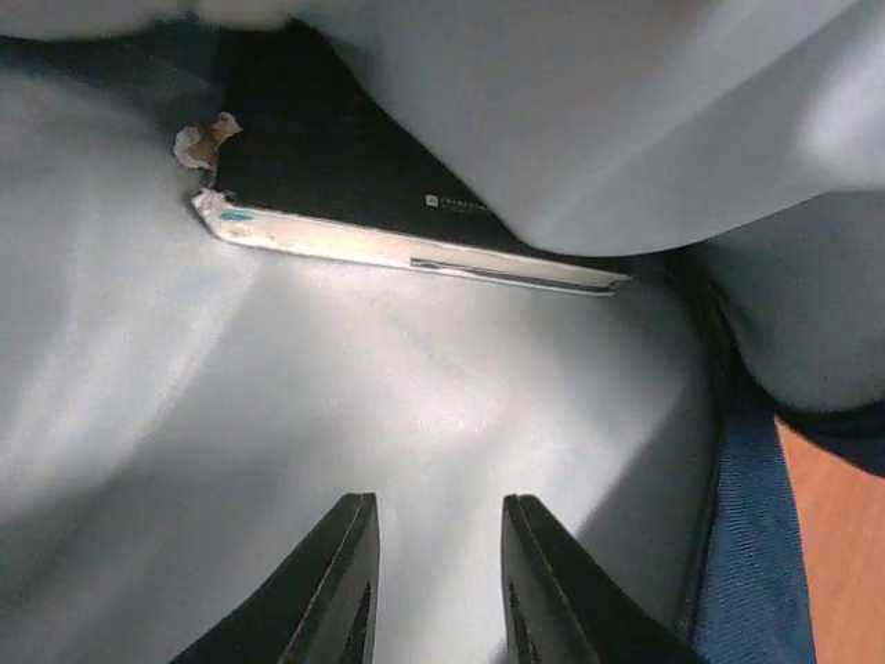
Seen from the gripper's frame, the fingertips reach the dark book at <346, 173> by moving 3cm left, 5cm up and 10cm forward.
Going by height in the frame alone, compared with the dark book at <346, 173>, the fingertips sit lower.
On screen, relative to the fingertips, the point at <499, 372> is higher.
